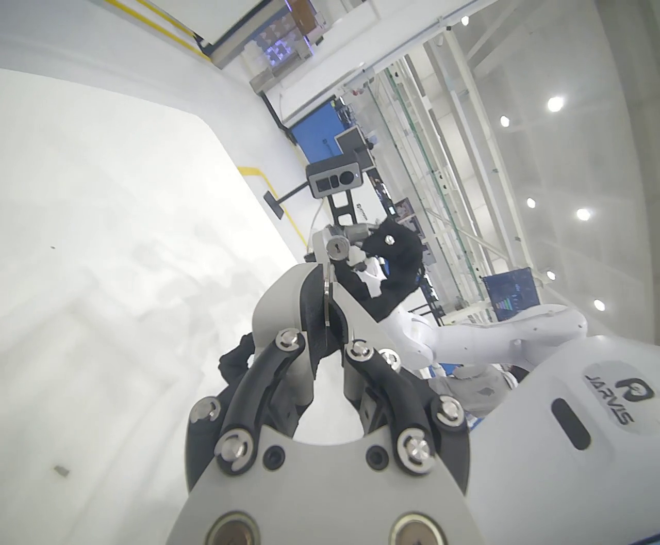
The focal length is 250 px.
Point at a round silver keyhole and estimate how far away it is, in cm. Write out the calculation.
Location: (337, 248)
Edges: (338, 235), (338, 260)
Apparent span = 260 - 235 = 25 px
Actual span ≈ 2.1 cm
Depth = focal length * actual span / apparent span = 250 * 2.1 / 25 = 21.0 cm
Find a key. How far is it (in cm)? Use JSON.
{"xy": [326, 297], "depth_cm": 13.0}
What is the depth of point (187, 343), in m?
0.33
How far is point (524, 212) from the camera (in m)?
4.21
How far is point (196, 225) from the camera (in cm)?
43.9
